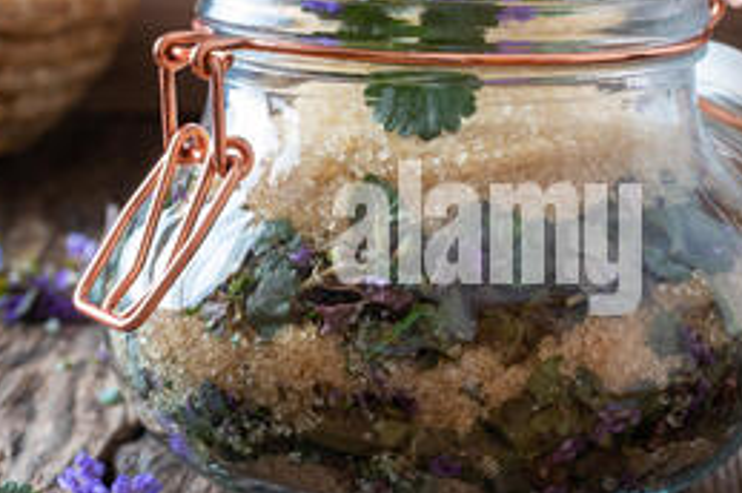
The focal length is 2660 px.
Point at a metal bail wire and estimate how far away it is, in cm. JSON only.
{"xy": [161, 187], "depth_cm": 43.5}
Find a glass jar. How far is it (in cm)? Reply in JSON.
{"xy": [499, 267], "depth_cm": 41.3}
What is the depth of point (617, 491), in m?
0.43
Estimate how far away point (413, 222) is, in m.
0.41
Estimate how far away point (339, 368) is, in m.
0.41
